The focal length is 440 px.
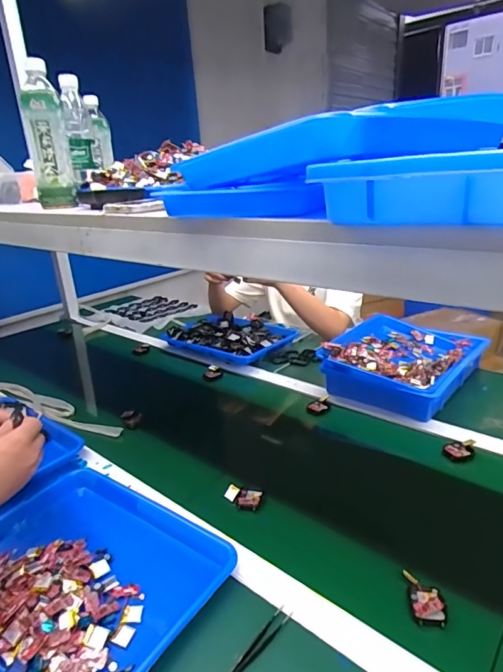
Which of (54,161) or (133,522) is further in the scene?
(54,161)

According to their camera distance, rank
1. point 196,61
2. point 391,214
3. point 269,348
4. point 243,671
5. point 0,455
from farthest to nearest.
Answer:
point 196,61
point 269,348
point 0,455
point 243,671
point 391,214

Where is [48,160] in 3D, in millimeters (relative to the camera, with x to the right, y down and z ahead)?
(-310, -268, 676)

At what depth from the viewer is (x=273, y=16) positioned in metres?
2.387

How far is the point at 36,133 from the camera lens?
65.9cm

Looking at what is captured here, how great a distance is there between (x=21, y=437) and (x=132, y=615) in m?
0.239

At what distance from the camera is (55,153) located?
686 mm

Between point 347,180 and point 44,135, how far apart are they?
561 mm

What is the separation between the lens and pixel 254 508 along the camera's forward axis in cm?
63.9

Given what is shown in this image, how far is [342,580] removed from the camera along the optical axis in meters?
0.544

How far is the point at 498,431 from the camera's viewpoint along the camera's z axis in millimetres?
769

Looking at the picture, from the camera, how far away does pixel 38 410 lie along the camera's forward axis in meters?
0.907

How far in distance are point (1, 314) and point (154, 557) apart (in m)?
1.856

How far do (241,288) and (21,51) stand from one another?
2.776ft

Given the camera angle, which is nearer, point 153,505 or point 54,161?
point 153,505

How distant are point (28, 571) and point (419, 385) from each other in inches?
26.44

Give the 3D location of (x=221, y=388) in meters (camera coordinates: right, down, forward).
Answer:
(-0.073, 0.129, 1.089)

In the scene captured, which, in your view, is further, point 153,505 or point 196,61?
point 196,61

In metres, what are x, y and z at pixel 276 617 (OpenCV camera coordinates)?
(0.027, 0.303, 0.477)

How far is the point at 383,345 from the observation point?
38.78 inches

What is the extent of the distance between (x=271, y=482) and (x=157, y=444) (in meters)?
0.364

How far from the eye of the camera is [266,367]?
1060mm

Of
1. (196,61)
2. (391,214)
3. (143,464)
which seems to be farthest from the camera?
(196,61)
